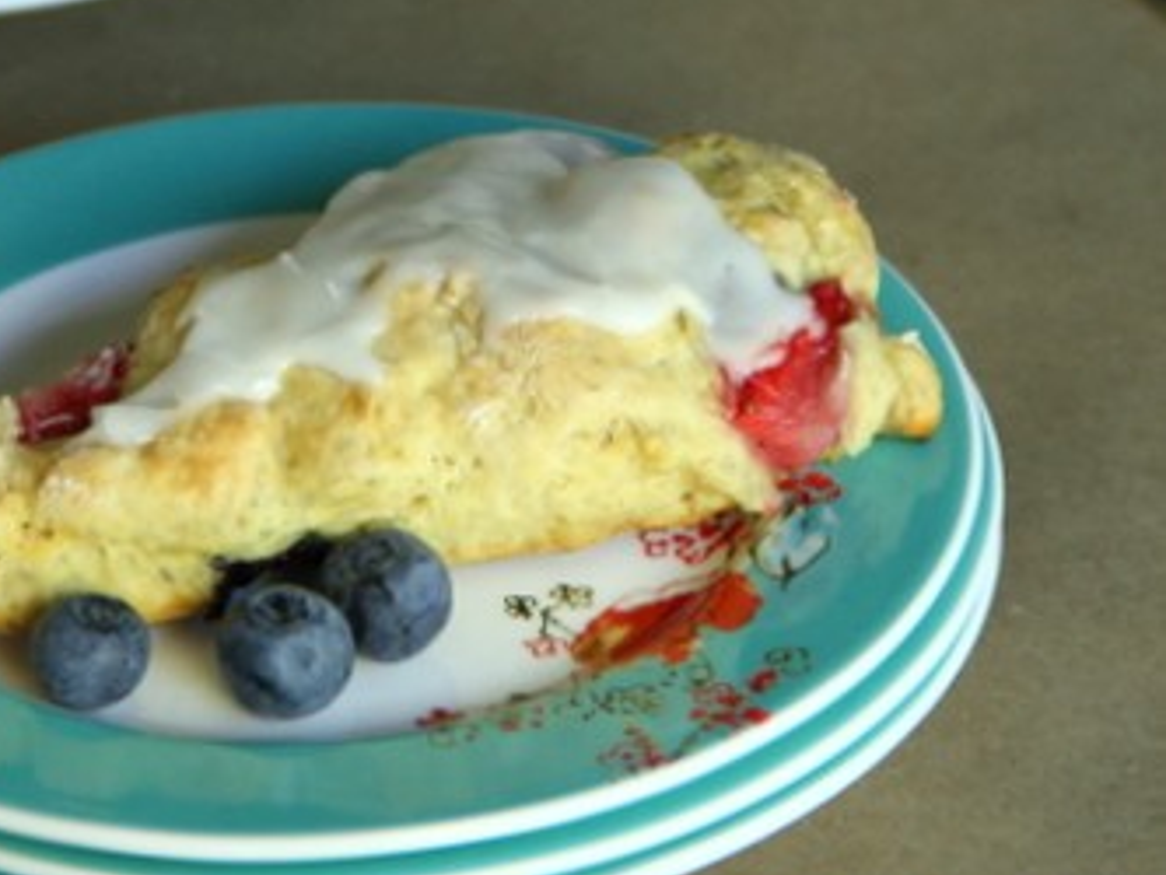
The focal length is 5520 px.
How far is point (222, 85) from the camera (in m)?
0.74
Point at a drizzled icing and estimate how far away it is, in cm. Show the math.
Position in the image: (484, 236)
Edge pixels: (92, 418), (751, 243)
Apparent size = sqrt((751 - 92)^2 + (418 - 243)^2) = 682 px
Actual size: about 7.7 cm
Distance = focal length * actual size / apparent size = 5520 * 7.7 / 682 = 62.3 cm
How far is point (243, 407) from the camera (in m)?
0.61
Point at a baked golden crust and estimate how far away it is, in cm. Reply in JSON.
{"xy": [390, 432], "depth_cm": 60.7}
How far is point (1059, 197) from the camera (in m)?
0.71
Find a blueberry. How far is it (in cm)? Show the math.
Position in the image: (386, 589)
Edge pixels: (348, 533), (425, 645)
Apparent size = sqrt((425 - 348)^2 + (645 - 533)^2) = 136 px
Actual size: about 1.5 cm
Distance = focal length * actual size / apparent size = 5520 * 1.5 / 136 = 60.9 cm
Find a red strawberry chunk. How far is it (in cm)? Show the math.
Position in the image: (800, 386)
Edge pixels: (768, 460), (842, 285)
Apparent size = sqrt((842 - 768)^2 + (460 - 285)^2) = 190 px
Actual size: about 2.1 cm
Distance = focal length * actual size / apparent size = 5520 * 2.1 / 190 = 61.0 cm
